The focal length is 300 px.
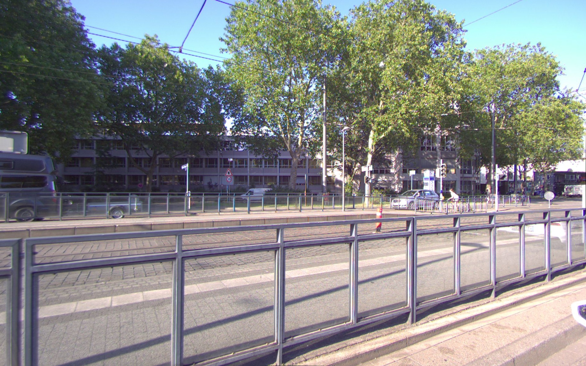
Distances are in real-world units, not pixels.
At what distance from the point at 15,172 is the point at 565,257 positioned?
16613 millimetres

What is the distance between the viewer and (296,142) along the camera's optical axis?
32263 millimetres

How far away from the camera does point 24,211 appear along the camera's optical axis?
1172cm

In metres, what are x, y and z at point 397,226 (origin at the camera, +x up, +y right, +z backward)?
(-1.53, 3.94, -11.56)

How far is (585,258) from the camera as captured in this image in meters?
5.47

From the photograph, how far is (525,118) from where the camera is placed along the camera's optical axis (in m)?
37.7

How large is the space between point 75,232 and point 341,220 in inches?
381

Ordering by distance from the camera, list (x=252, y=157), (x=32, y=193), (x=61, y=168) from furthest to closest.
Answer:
(x=252, y=157) > (x=61, y=168) > (x=32, y=193)

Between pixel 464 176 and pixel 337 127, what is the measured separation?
3054 centimetres

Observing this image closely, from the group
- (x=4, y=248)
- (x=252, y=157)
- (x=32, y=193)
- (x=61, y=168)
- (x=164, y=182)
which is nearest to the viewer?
(x=4, y=248)

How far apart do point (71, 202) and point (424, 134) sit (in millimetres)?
48463

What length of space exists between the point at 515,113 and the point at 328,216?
3899 cm

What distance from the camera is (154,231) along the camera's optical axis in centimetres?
968

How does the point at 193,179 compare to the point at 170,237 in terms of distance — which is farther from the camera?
the point at 193,179

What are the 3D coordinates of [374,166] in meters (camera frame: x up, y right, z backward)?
(3.48, 15.23, -57.92)

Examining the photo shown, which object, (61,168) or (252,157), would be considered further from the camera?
(252,157)

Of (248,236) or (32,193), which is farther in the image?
(32,193)

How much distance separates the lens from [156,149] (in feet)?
161

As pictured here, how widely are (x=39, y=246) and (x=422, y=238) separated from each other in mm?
10237

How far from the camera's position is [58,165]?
12359 millimetres

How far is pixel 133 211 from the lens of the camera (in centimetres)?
1185

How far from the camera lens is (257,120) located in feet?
107

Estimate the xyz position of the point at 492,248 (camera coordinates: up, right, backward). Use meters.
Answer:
(-1.22, 3.95, -6.02)
